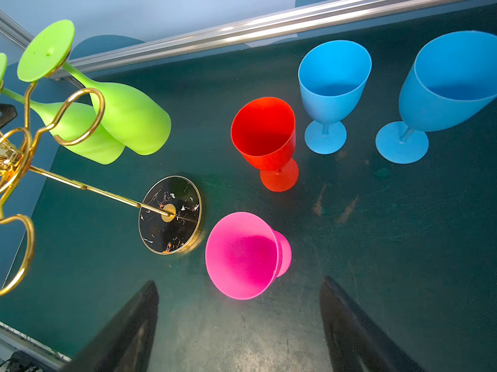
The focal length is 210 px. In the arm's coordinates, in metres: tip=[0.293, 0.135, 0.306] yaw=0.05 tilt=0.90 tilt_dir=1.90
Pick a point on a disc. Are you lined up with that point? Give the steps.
Disc: pixel (169, 236)
Spot straight below the gripper: (289, 269)
Offset right in the picture ≈ -0.233 m
Offset up in the picture ≈ 0.056 m
Picture right, in the arm's axes = (cos(yaw), sin(yaw)) = (cos(0.05), sin(0.05)) = (0.999, 0.050)
Picture up, in the arm's axes = (-sin(yaw), cos(yaw)) = (-0.050, 0.999)
Move = offset right · picture right + offset up · picture up = -0.233 · (0.999, 0.050) + 0.056 · (-0.050, 0.999) = (-0.236, 0.044) m
New position = tip + move = (0.293, 0.135) + (-0.236, 0.044) = (0.057, 0.179) m
Distance to move = √((-0.236)² + 0.044²) = 0.240 m
Lined up (within 0.02 m)? 0.240 ≥ 0.02, so no
